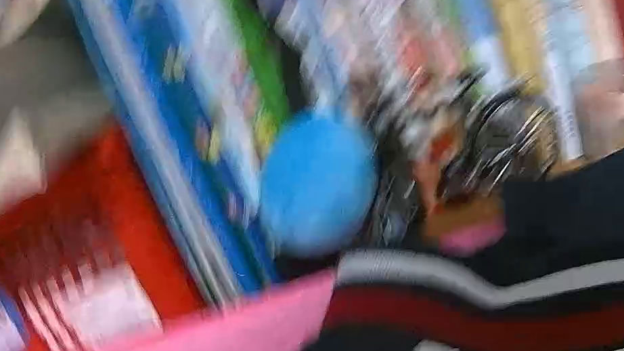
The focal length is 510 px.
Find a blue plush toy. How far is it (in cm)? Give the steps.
Location: (318, 182)
Edges: (260, 183), (374, 186)
Size in pixels = sqrt((374 - 260)**2 + (186 - 183)**2) = 114 px
Physical size ~ 6.1 cm
Distance from the camera = focal length * physical size / size in pixels = 510 * 6.1 / 114 = 27.3 cm
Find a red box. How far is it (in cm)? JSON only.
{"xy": [37, 270], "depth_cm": 29.0}
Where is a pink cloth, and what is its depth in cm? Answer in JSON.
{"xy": [247, 338], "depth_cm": 26.0}
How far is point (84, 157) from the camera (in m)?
0.259
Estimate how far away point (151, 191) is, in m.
0.284
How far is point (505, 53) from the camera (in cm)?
31.7
